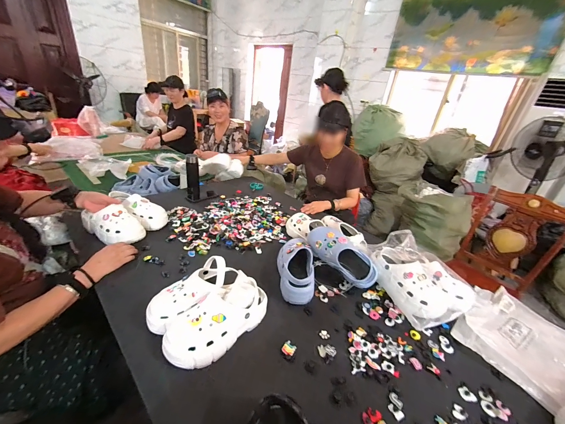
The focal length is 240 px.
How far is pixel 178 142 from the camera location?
7.855ft

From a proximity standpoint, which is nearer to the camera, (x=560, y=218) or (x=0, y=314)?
(x=0, y=314)

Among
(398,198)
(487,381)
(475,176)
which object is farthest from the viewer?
(398,198)

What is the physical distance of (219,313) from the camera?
0.546 m

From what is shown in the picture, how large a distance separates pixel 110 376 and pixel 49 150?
5.530ft

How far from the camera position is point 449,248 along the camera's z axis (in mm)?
1852

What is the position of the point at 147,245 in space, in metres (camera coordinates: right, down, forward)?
(-0.484, 0.119, 0.856)

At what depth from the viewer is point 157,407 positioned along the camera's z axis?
46.3 centimetres

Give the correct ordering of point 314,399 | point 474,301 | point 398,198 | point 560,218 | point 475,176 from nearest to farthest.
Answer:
point 314,399
point 474,301
point 560,218
point 475,176
point 398,198

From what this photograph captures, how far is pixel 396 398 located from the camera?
1.663ft

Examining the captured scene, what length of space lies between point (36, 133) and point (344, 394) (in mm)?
892

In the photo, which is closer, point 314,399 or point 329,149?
point 314,399

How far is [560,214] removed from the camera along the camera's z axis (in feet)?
4.288

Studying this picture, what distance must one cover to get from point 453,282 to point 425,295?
11.0 centimetres

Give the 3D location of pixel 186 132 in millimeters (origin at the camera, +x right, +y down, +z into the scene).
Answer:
(-962, -804, 2399)

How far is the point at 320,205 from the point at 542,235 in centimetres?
212.6

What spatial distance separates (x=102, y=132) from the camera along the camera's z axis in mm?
2246

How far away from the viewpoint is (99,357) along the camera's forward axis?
697 mm

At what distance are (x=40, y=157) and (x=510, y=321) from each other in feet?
8.517

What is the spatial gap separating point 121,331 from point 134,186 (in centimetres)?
94.4

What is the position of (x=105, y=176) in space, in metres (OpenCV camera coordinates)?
(-1.120, -0.221, 1.507)

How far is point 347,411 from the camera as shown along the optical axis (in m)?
0.483

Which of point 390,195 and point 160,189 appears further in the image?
point 390,195
